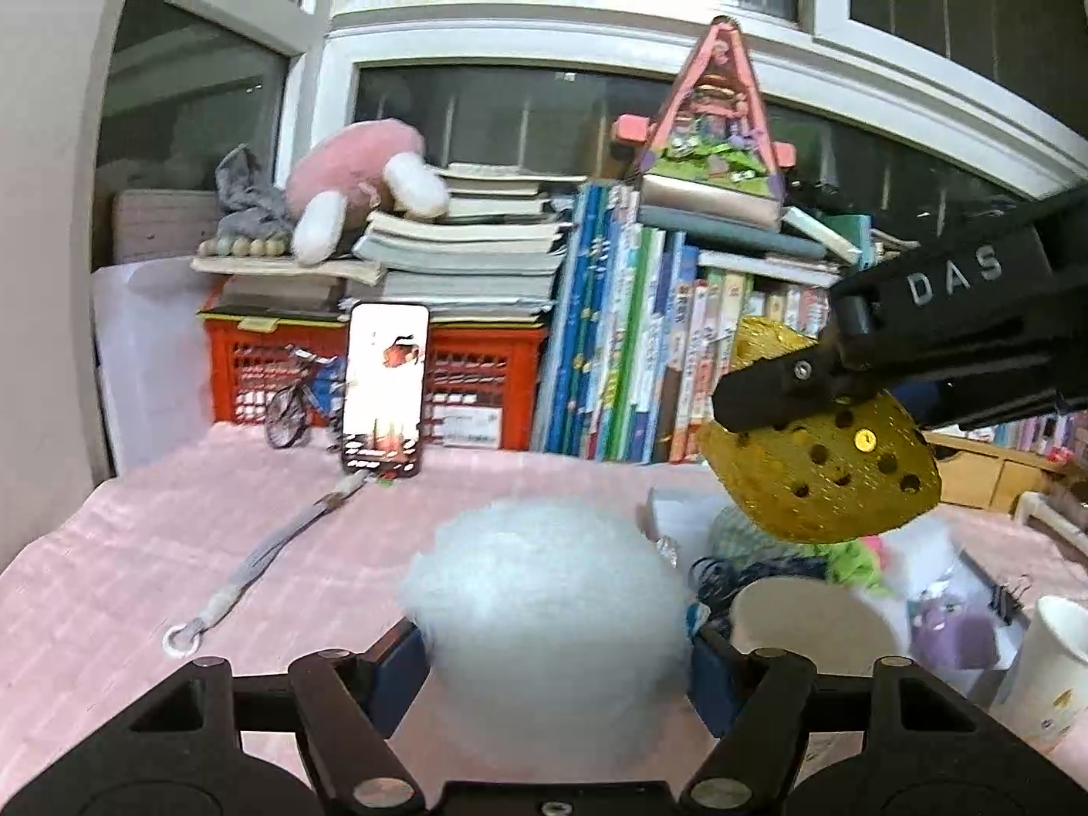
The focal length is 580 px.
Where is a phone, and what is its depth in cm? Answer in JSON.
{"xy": [381, 416], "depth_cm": 51.9}
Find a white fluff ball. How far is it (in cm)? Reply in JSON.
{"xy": [549, 614], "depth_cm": 12.6}
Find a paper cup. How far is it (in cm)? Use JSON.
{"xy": [1028, 709], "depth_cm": 22.0}
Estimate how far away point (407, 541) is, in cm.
41.5
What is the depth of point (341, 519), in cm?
43.3
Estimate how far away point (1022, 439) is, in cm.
60.4
